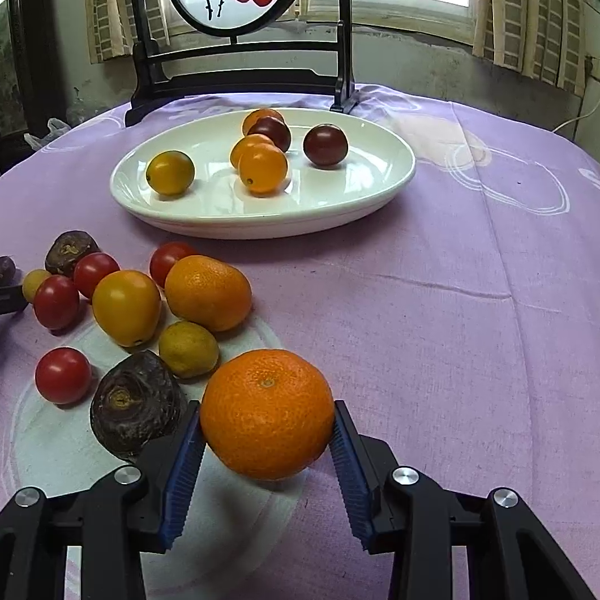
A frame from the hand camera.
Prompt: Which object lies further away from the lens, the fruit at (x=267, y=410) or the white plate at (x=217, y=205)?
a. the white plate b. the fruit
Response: a

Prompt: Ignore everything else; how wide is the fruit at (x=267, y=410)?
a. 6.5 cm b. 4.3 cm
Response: b

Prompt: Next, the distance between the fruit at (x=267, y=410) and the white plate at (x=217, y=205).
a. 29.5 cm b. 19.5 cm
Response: b

